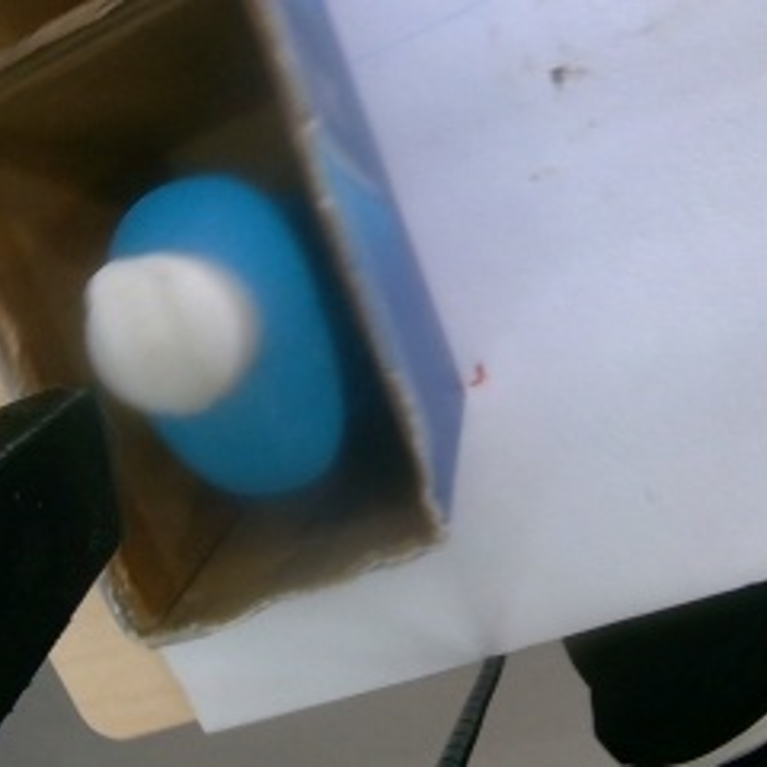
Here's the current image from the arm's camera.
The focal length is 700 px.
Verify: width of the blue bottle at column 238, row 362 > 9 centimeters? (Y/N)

N

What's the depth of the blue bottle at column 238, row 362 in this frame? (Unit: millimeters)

approx. 144 millimeters

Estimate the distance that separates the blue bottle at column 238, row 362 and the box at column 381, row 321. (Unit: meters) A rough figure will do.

approx. 0.04 meters

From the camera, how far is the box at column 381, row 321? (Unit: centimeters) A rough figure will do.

approx. 17 centimeters

